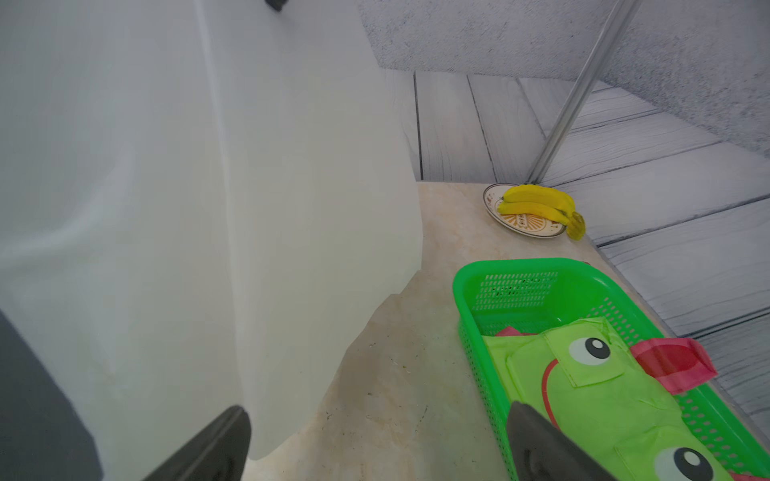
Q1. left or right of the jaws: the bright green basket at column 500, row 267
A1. right

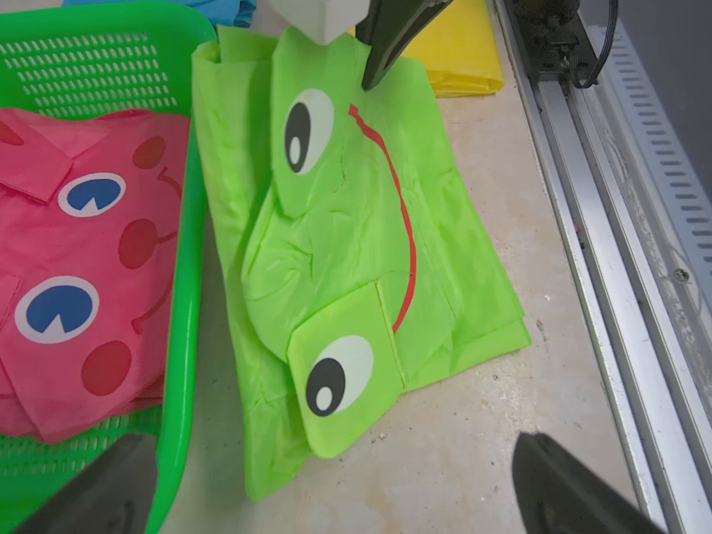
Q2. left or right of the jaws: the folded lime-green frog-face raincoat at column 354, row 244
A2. right

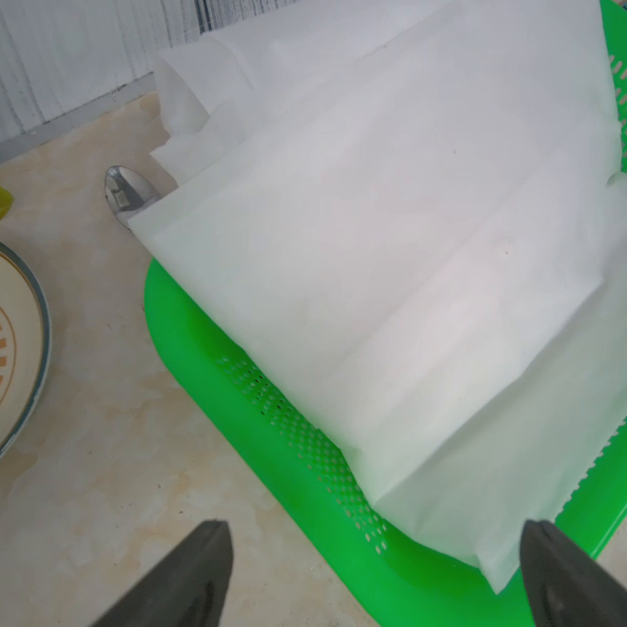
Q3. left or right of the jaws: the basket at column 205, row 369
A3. left

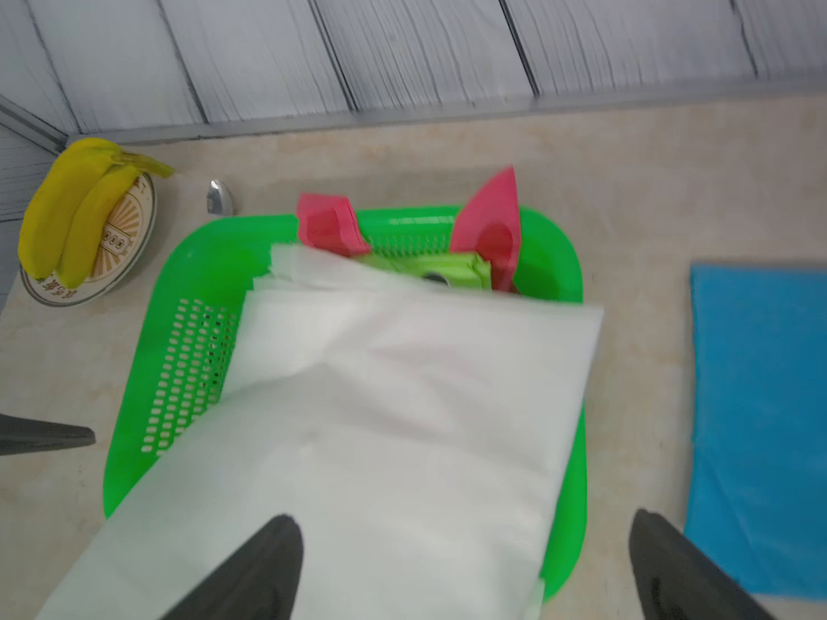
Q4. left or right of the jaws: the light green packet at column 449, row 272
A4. left

